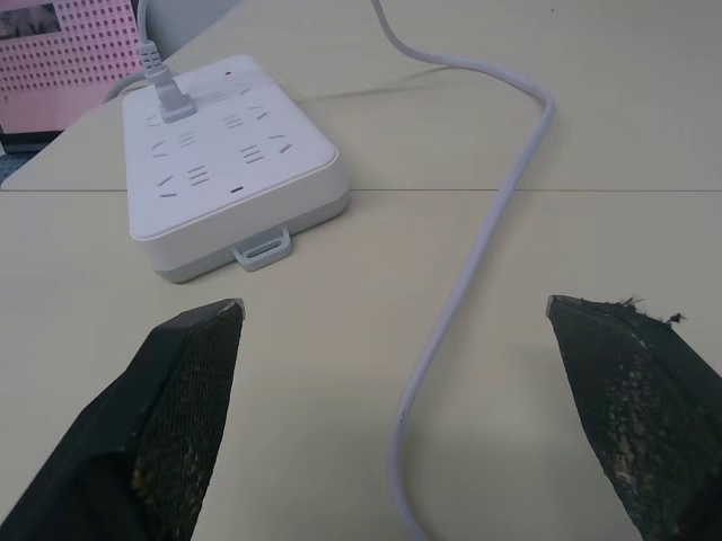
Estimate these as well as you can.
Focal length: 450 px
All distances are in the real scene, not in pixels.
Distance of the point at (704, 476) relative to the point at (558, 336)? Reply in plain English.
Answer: About 3.8 cm apart.
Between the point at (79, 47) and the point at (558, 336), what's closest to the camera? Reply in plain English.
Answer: Going with the point at (558, 336).
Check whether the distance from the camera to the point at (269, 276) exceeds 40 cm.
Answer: nope
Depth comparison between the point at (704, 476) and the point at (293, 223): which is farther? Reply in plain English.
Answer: the point at (293, 223)
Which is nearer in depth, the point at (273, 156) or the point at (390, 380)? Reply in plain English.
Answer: It's the point at (390, 380).
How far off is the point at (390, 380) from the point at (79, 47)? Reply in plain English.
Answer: Roughly 104.2 cm in a straight line.
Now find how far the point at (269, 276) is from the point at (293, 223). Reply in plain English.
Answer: I'd say 2.6 cm.
